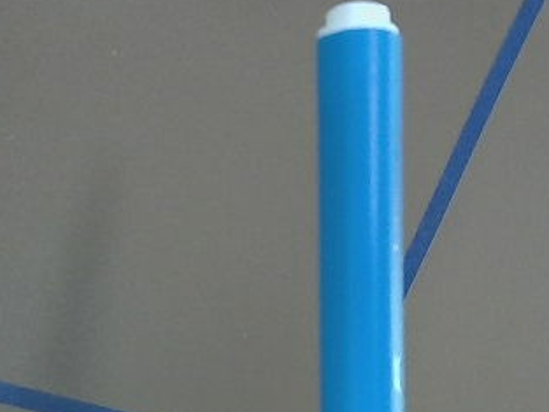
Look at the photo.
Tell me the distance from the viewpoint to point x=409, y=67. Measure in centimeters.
Approx. 36.3 centimeters
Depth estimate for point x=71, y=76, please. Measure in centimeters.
Approx. 32.9 centimeters
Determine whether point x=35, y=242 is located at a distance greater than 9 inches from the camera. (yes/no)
Yes
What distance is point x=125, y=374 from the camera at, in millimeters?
Approx. 369 millimeters
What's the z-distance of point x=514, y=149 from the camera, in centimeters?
Approx. 38.7 centimeters
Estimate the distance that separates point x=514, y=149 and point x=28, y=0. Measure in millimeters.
Approx. 228 millimeters
